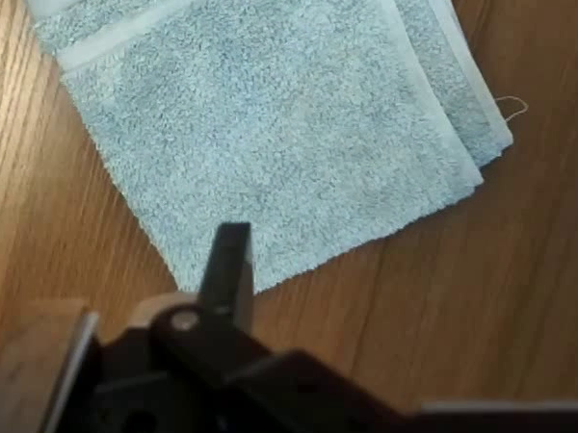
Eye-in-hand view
Along the viewing direction, how far away is the spot at pixel column 486, row 143, in centimeters? Tell me briefly. 34.2 cm.
Along the viewing direction, how far away is the spot at pixel column 491, row 136, in centimeters? Tell me briefly. I'd estimate 34.1 cm.
how much behind the spot at pixel column 18, row 388 is the spot at pixel column 152, row 123
Answer in centimeters. Tell me briefly. About 24.1 cm further away.
Please report the distance between the lens and the spot at pixel column 514, row 263. Answer in centimeters. Tell me briefly. The spot at pixel column 514, row 263 sits about 38.1 cm away.
Check whether the distance from the camera to the spot at pixel column 308, row 78 exceeds 20 cm. yes
how far away is the spot at pixel column 194, row 32 from the camera in this shot
Answer in centimeters. Tell me briefly. Approximately 32.6 cm.
